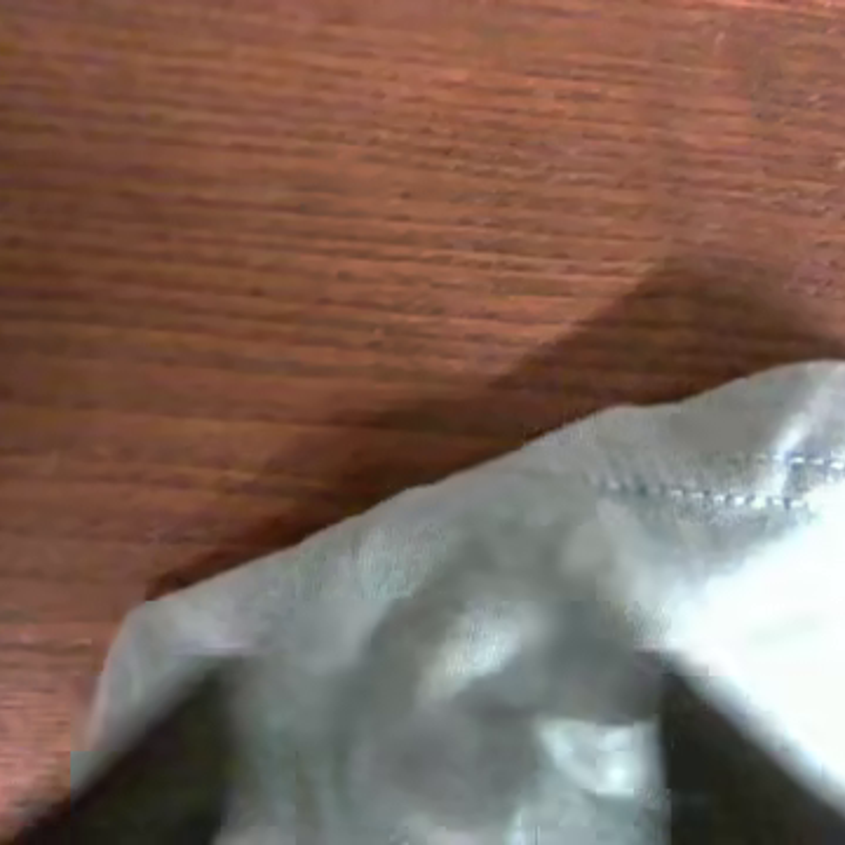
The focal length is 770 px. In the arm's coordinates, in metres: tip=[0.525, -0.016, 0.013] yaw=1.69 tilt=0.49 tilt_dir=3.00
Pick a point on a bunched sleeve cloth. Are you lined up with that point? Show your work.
Bunched sleeve cloth: pixel (752, 564)
Going straight down, the gripper lands at: (430, 668)
Gap right in the picture ≈ 0.047 m
Gap up in the picture ≈ 0.014 m
Picture right, in the arm's axes = (cos(yaw), sin(yaw)) = (cos(1.69), sin(1.69)) = (-0.119, 0.993)
Picture up, in the arm's axes = (-sin(yaw), cos(yaw)) = (-0.993, -0.119)
Move = gap right × picture right + gap up × picture up = 0.047 × (-0.119, 0.993) + 0.014 × (-0.993, -0.119) = (-0.019, 0.045) m
New position = tip + move = (0.525, -0.016) + (-0.019, 0.045) = (0.506, 0.029) m
Distance to move = √((-0.019)² + 0.045²) = 0.049 m
Lined up (within 0.02 m)? 0.049 ≥ 0.02, so no
